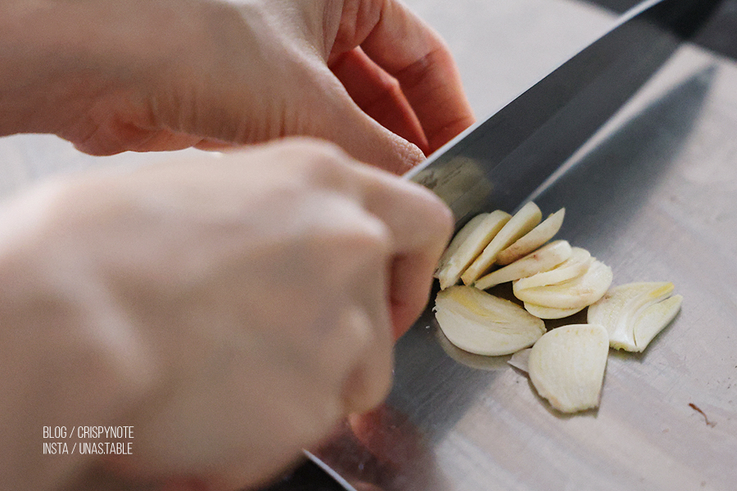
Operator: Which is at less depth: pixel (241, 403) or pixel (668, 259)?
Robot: pixel (241, 403)
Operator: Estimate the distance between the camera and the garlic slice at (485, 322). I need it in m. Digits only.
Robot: 0.193
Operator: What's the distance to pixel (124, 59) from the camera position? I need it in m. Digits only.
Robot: 0.187
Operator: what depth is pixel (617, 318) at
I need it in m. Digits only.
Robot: 0.194
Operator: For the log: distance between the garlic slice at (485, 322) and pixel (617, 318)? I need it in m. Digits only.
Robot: 0.031
